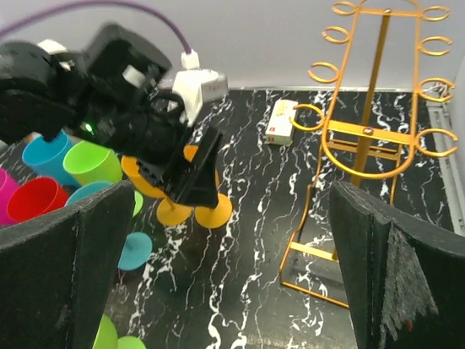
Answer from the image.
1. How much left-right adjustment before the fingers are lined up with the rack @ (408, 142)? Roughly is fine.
6 inches to the right
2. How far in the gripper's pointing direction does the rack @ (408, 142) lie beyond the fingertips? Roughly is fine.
4 inches
